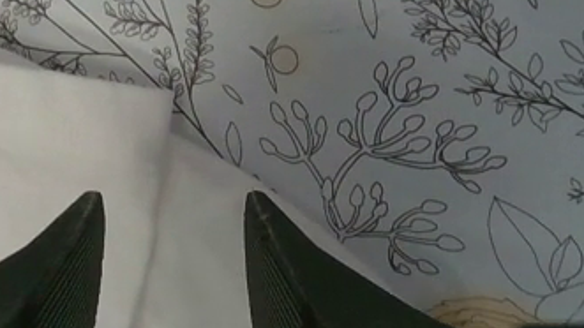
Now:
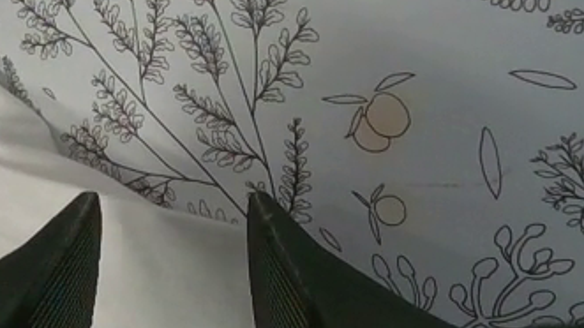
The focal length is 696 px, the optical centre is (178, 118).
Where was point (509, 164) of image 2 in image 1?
[383, 6]
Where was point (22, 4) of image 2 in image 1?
out of view
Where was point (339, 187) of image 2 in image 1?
[238, 44]
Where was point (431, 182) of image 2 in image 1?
[318, 30]
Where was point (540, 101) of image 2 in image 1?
out of view
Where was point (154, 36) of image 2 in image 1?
out of view
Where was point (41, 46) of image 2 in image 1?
out of view
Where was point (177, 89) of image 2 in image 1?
out of view
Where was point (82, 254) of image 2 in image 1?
on the gripper
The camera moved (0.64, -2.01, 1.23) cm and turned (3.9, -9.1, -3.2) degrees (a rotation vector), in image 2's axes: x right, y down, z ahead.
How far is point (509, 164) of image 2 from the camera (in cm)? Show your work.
Match in image 1: (383, 6)
Lens distortion: small
Without the rotation = (383, 6) rotated by (-3.9, 9.1, 3.2) degrees = (513, 64)
Disparity in y = 64 - 164 = -100 px
Pixels from centre = 64 - 118 = -54 px
Depth = (focal length * move down - pixels from centre * move ahead) / disparity = (696 * (-2.01) - (-54) * 1.23) / (-100) = (-1398.96 - (-66.42)) / (-100) = -1332.54 / (-100) = 13.3 cm
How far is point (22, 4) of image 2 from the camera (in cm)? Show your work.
Match in image 1: out of view, so can't triangulate
Depth ~ 18.9 cm
